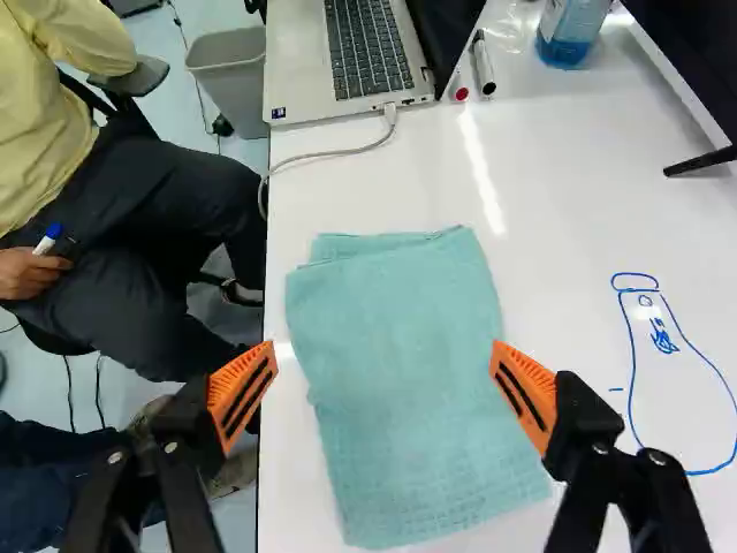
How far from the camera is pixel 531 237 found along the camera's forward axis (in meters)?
0.279

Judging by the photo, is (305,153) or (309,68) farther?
(309,68)

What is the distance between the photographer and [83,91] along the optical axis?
23.15 inches

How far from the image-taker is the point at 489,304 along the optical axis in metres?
0.247

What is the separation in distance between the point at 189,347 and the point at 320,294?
0.464 metres

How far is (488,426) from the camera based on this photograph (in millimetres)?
208

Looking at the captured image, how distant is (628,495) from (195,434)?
169 millimetres

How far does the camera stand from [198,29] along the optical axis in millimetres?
1861

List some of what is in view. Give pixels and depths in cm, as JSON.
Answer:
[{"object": "blue drawing", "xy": [665, 336], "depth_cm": 23.7}, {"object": "green towel", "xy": [403, 381], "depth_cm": 22.1}, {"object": "laptop", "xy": [369, 52], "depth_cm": 38.4}, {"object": "white table", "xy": [553, 207], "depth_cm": 29.0}]

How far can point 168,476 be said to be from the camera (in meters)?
0.093

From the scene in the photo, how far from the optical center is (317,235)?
0.295 metres

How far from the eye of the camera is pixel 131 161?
0.537m

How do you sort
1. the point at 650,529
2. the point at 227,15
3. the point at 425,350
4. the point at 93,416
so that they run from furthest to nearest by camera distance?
the point at 227,15 > the point at 93,416 > the point at 425,350 > the point at 650,529

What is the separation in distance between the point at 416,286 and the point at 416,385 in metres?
0.087

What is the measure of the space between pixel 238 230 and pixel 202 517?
600mm

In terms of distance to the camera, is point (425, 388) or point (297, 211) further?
point (297, 211)

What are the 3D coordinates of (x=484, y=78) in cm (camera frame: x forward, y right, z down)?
(34.8, 13.6, -26.8)

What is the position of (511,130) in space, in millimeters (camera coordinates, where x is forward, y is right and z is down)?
(332, 163, -191)
